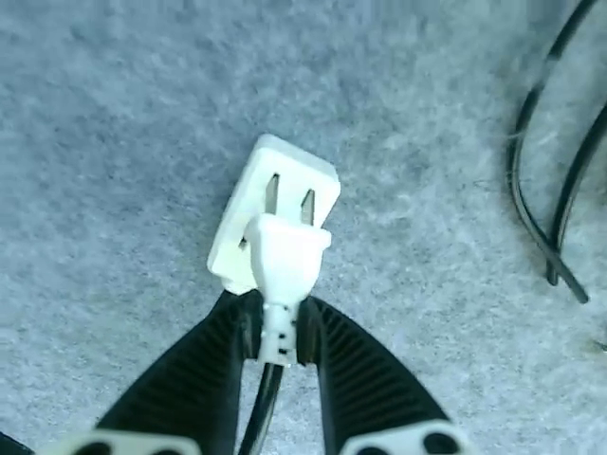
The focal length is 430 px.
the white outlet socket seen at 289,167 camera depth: 12.5 cm
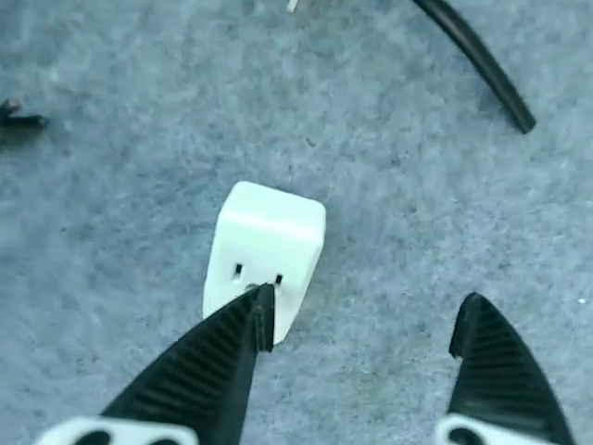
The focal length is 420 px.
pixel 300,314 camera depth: 15.0 cm
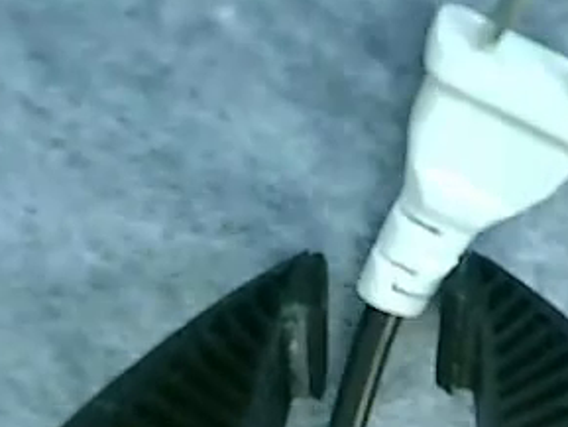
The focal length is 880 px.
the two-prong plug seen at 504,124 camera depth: 9.6 cm
